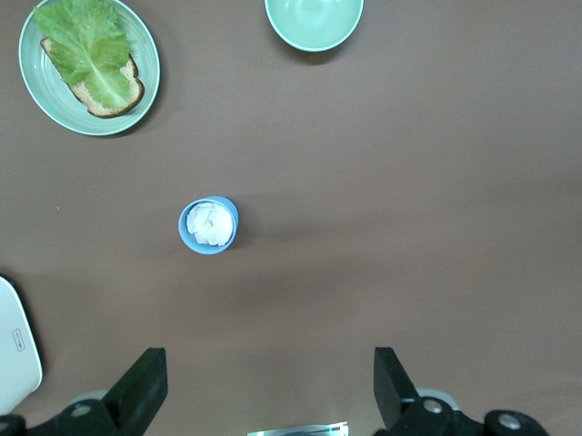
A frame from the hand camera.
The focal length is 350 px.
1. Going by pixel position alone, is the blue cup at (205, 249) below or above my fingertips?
Above.
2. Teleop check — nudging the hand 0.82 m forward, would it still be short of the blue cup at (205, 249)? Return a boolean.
False
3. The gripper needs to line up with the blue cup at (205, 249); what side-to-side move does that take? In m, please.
Left 0.116 m.
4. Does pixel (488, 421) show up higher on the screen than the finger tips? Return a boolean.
False.
